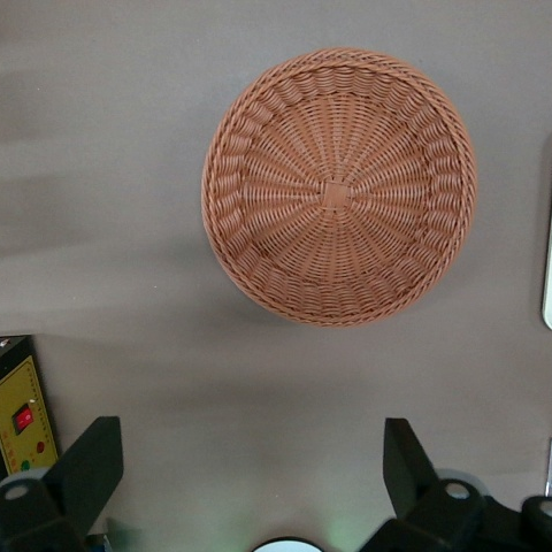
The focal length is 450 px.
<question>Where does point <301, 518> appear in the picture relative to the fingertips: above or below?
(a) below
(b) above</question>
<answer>(a)</answer>
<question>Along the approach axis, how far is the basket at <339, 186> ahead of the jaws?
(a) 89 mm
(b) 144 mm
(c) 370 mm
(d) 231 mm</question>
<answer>(c)</answer>
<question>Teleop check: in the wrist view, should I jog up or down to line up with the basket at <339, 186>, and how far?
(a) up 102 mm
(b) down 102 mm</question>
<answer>(a)</answer>
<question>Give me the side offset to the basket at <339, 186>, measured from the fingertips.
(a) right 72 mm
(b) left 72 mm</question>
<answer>(a)</answer>
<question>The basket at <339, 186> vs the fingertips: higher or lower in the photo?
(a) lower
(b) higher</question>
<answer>(b)</answer>
